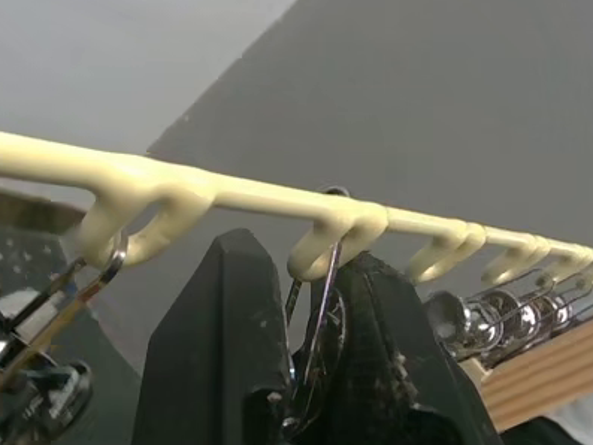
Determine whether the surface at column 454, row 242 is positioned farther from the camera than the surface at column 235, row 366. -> Yes.
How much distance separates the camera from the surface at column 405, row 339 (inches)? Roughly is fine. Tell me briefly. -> About 3 inches.
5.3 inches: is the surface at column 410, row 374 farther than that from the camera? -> No.
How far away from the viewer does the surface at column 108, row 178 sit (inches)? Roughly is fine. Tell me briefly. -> Somewhere near 3 inches.
